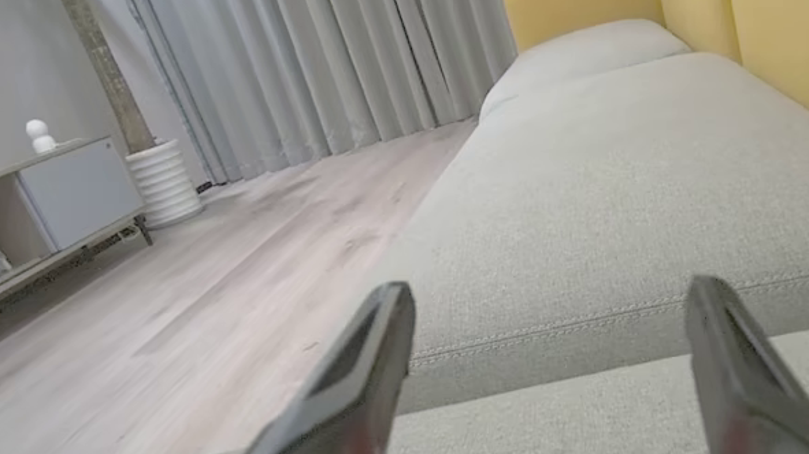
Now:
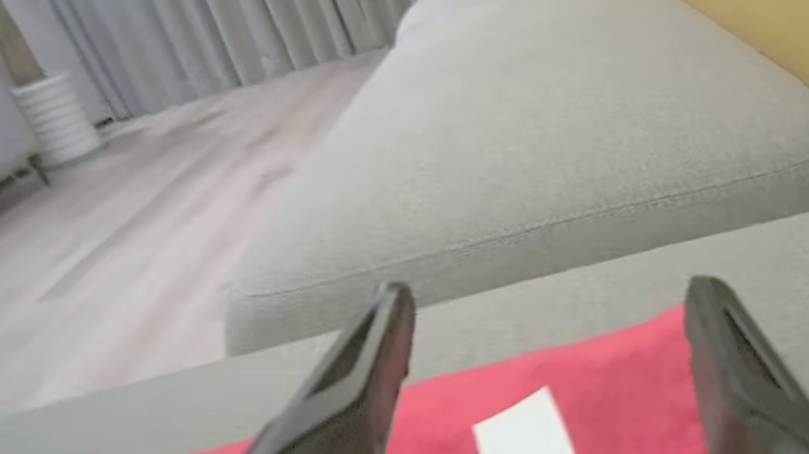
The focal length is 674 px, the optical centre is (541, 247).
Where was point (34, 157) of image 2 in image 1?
[140, 218]
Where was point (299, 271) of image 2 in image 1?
hidden
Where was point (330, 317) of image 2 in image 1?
[420, 394]
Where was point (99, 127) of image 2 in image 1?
[199, 191]
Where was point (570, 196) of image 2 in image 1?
[658, 281]
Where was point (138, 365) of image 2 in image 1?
[222, 423]
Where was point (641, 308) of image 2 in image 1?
hidden
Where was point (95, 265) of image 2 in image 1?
[187, 323]
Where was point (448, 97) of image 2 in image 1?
[534, 177]
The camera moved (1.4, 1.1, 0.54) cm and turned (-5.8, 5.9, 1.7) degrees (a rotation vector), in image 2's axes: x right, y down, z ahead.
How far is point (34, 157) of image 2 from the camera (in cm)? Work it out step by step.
In image 1: (140, 218)
Lens distortion: small
Without the rotation = (140, 218) rotated by (5.8, -5.9, -1.7) degrees = (33, 159)
Disparity in y = 159 - 157 = 2 px, too small to triangulate
Depth by eye ~ 264.7 cm
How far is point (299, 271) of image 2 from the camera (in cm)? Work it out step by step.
In image 1: hidden, so can't triangulate
Depth by eye ~ 53.3 cm
